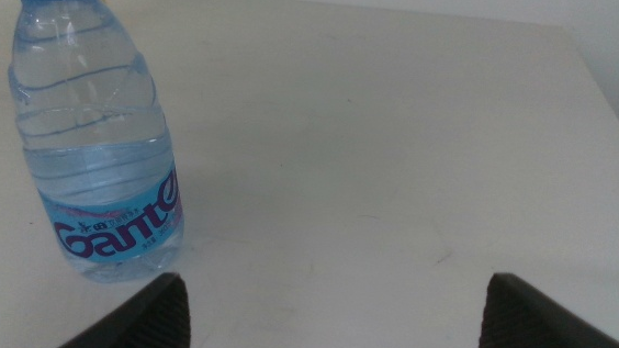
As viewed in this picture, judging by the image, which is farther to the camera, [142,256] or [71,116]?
[142,256]

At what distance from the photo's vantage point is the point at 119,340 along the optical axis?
8.4 cm

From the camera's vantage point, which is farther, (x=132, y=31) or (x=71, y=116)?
(x=132, y=31)

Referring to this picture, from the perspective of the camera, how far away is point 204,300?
0.859 feet

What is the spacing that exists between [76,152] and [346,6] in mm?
444

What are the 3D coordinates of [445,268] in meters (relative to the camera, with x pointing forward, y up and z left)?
(0.284, -0.054, -0.077)

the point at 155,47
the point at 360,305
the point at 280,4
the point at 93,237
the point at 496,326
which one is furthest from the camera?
the point at 280,4

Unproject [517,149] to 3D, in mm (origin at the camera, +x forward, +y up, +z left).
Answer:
(377, 18, -158)

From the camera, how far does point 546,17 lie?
571mm

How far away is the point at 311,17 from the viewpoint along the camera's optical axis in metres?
0.555

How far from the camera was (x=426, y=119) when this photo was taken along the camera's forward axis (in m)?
0.406

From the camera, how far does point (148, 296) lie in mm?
100

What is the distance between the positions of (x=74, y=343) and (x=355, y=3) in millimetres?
569

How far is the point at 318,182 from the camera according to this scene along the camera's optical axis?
1.114ft

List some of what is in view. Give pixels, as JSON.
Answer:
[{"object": "water bottle", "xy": [99, 153]}]

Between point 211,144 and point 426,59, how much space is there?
24.0 cm

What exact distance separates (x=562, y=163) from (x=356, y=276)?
0.194 m

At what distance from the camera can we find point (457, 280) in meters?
0.278
